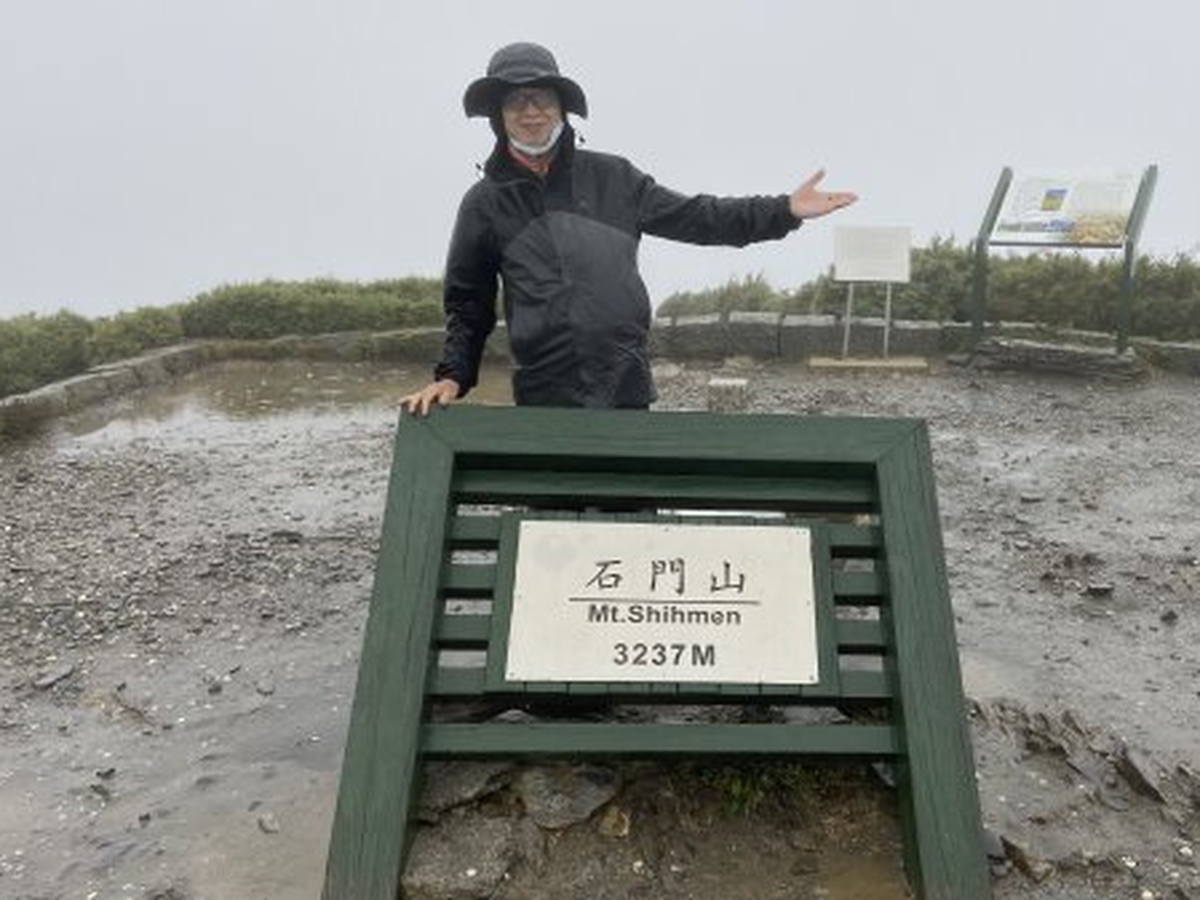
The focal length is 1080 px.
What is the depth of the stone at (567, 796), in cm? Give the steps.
Opposite edges: (514, 791), (621, 782)
Actual size ≈ 30.7 cm
Apparent size = sqrt((621 - 514)^2 + (791 - 782)^2) = 107 px
Depth = focal length * actual size / apparent size = 1080 * 30.7 / 107 = 309.9 cm
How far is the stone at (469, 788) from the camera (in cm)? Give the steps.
Opposite edges: (417, 804), (514, 764)
Actual size ≈ 29.6 cm
Apparent size = sqrt((514 - 417)^2 + (804 - 764)^2) = 105 px
Depth = focal length * actual size / apparent size = 1080 * 29.6 / 105 = 304.5 cm
